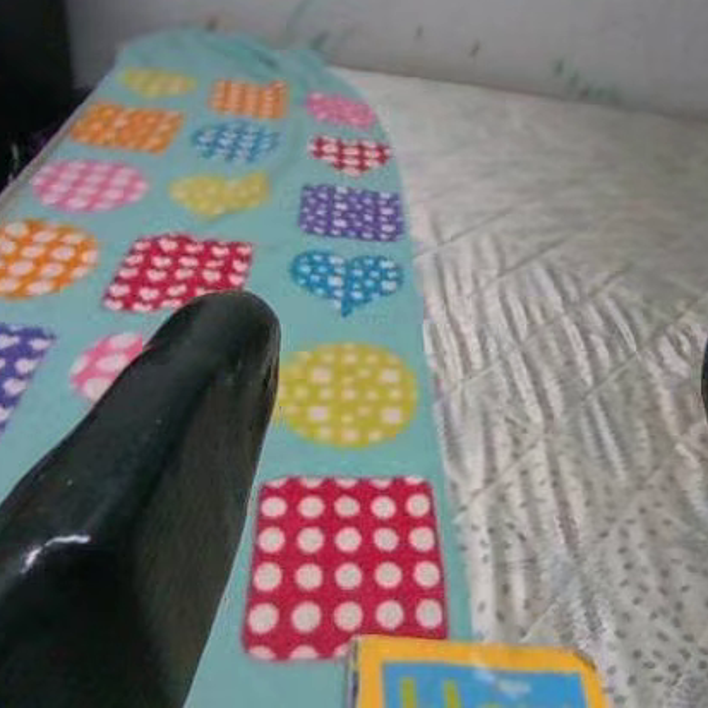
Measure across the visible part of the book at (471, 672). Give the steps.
Physical size ≈ 15.7 cm
Endpoints: (354, 672), (597, 672)
Apparent size = 597 - 354 = 243 px
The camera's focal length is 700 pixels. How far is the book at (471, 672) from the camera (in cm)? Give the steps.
Depth = focal length * physical size / apparent size = 700 * 15.7 / 243 = 45.2 cm
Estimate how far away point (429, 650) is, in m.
0.43
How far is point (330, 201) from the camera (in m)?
0.89
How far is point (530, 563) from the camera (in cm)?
51.1
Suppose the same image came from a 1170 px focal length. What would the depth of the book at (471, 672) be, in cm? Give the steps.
Depth = focal length * physical size / apparent size = 1170 * 15.7 / 243 = 75.6 cm
